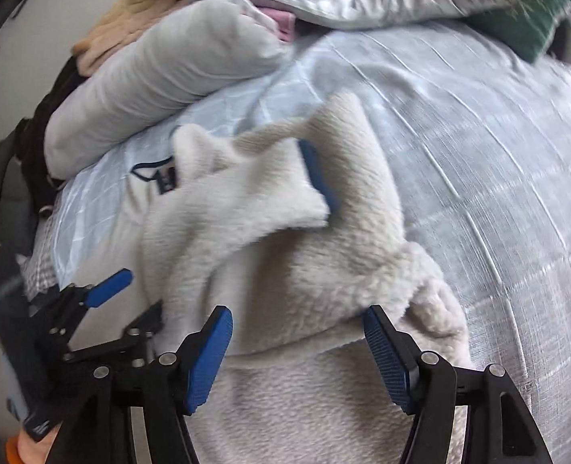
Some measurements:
the spot at pixel (133, 132) farther than the spot at pixel (99, 281) by: 12.5 centimeters
